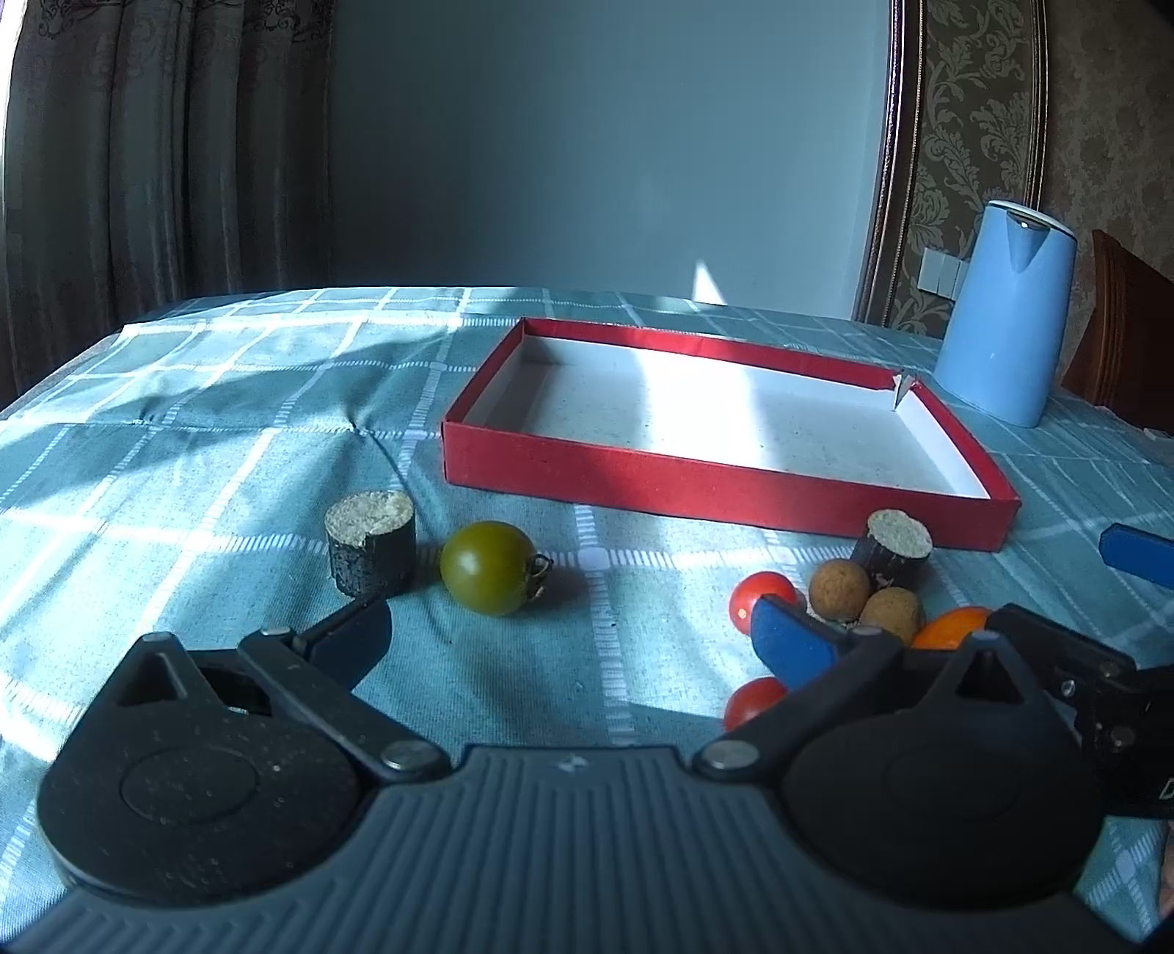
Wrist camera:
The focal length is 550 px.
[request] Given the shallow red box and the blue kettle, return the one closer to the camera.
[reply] shallow red box
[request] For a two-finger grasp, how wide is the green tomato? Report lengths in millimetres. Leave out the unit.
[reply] 35
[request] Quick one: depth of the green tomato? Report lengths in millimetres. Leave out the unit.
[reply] 181
